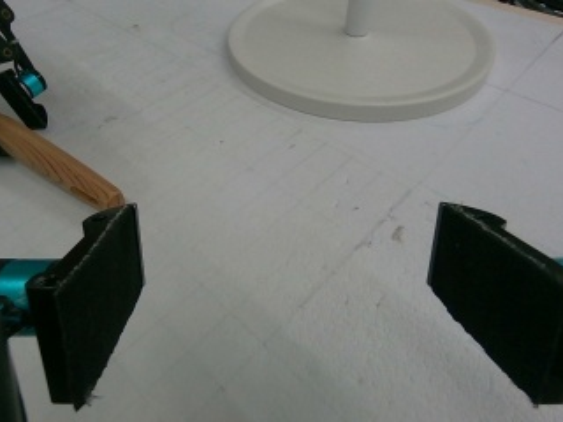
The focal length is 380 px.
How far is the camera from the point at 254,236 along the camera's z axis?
0.637 ft

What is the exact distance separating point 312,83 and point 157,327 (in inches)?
7.44

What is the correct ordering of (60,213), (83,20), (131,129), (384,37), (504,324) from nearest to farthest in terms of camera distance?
(504,324), (60,213), (131,129), (384,37), (83,20)

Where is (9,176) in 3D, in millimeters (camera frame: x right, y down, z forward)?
(-165, -21, 216)

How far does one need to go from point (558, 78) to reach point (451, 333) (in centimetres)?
23.5

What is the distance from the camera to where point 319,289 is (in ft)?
0.58

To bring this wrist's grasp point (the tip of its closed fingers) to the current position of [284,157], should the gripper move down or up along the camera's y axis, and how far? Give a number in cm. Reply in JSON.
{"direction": "up", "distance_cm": 3.9}

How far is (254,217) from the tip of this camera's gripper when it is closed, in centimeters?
9.1

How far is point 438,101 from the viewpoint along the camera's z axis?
0.847 ft

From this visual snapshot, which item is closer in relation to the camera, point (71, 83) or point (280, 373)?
point (280, 373)

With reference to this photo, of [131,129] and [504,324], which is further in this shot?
[131,129]

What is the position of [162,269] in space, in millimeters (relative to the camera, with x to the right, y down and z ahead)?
(-57, 28, 179)

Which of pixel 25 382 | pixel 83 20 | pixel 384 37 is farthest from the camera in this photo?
pixel 83 20

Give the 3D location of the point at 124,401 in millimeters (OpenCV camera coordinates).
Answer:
(-60, 73, 141)

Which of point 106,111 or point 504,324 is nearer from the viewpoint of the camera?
point 504,324

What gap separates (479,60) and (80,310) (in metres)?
0.31

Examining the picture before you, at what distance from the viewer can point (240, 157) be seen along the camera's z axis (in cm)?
23.2

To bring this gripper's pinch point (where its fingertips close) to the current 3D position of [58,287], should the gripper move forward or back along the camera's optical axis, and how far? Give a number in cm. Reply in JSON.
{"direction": "back", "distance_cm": 5.0}

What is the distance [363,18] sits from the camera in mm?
302

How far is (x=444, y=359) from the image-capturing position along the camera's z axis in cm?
15.8

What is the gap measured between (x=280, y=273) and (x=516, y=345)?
112 millimetres

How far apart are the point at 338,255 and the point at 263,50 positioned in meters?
0.19

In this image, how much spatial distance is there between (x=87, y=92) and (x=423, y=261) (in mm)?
258

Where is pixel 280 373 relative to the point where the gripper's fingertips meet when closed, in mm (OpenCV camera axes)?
(1, 58, 39)

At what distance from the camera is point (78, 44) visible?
32.6 cm

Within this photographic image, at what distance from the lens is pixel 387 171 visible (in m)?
0.23

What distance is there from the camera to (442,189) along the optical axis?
0.722 feet
